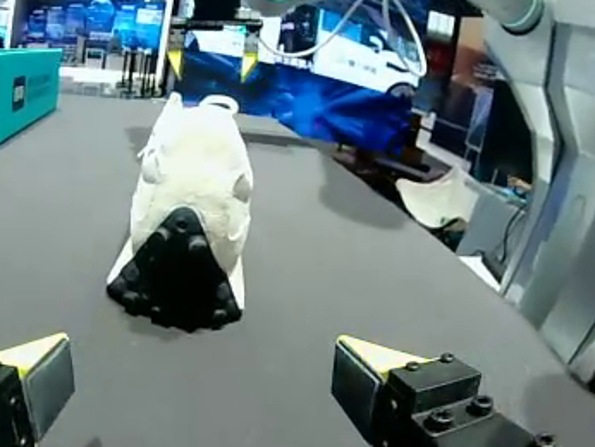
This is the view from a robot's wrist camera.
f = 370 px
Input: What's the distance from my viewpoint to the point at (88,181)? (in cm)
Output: 36.4 cm
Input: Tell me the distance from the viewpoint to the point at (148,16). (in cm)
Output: 464.3 cm
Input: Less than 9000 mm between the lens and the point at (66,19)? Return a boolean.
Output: true
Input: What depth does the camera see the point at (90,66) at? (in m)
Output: 4.559 m
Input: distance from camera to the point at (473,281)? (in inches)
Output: 15.3 in
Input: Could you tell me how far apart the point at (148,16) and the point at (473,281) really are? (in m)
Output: 5.889 m
